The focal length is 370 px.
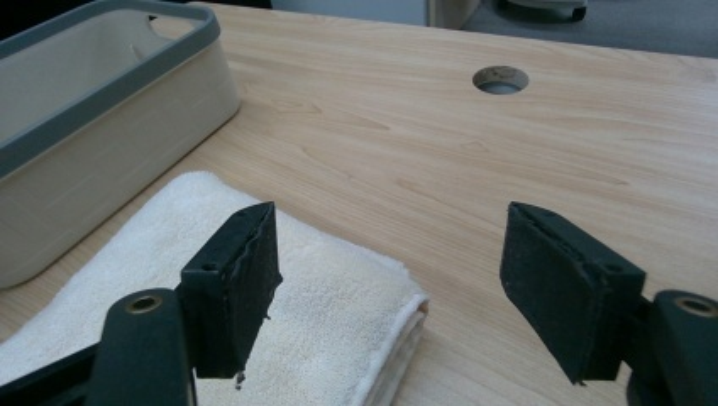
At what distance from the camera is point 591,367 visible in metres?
0.069

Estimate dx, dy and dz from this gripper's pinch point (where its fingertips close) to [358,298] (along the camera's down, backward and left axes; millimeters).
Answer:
(35, -48, 9)

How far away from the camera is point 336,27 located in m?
0.467

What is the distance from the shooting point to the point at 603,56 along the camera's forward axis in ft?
1.120

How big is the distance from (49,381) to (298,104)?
0.327 m

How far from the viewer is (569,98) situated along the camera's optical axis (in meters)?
0.307

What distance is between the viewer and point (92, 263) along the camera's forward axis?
7.71 inches

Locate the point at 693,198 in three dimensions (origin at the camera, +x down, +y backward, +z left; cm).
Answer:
(-0.2, -22.5, -20.6)

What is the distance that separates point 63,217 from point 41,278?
0.045m

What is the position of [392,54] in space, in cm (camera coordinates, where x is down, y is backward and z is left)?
(-16.0, -39.7, -3.6)

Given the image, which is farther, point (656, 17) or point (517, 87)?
point (656, 17)

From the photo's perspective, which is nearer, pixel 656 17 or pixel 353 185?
pixel 353 185

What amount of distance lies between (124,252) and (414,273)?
159 millimetres

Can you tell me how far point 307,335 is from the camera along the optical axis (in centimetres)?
16.3

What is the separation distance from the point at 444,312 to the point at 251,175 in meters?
0.185

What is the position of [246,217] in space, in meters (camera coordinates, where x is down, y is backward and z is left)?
(0.004, -0.088, 0.027)

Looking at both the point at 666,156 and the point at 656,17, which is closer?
the point at 666,156

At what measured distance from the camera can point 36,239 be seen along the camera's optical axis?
248 millimetres

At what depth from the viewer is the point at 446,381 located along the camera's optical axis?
0.581ft

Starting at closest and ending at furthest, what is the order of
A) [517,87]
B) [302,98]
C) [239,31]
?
[517,87] → [302,98] → [239,31]

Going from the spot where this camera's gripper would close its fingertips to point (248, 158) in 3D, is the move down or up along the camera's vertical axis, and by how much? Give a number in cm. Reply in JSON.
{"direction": "up", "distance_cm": 4.4}

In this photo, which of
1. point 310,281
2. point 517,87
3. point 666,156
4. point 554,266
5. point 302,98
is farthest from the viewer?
point 302,98

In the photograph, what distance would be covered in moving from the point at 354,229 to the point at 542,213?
6.56 inches

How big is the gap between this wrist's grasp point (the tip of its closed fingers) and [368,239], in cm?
12.9

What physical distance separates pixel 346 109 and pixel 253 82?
0.127m

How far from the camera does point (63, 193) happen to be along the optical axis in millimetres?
251

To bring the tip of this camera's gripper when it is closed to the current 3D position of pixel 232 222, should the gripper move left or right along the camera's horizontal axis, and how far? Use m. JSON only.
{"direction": "left", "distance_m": 0.038}
